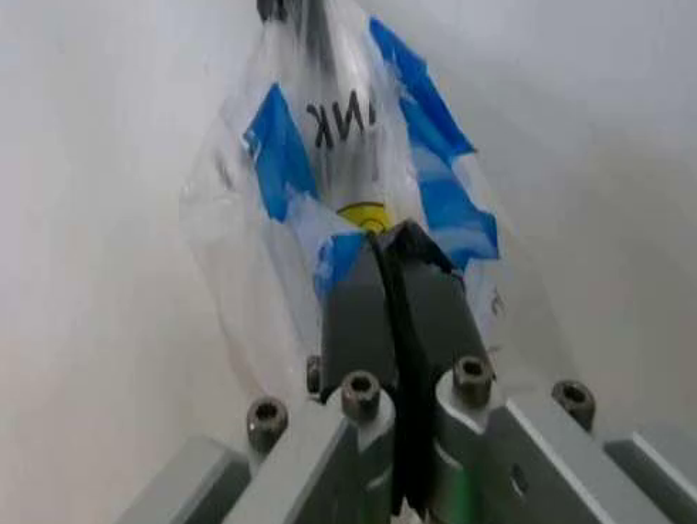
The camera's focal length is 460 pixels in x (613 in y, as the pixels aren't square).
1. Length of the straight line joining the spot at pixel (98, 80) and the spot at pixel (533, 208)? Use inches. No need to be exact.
19
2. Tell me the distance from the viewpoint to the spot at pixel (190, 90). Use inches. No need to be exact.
19
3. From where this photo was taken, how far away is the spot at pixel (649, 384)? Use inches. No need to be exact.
18
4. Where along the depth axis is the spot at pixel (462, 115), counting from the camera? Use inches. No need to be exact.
17
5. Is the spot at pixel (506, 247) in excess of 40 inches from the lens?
no
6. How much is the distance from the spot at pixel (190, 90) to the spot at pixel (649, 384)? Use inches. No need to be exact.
20
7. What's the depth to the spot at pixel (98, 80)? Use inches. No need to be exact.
20
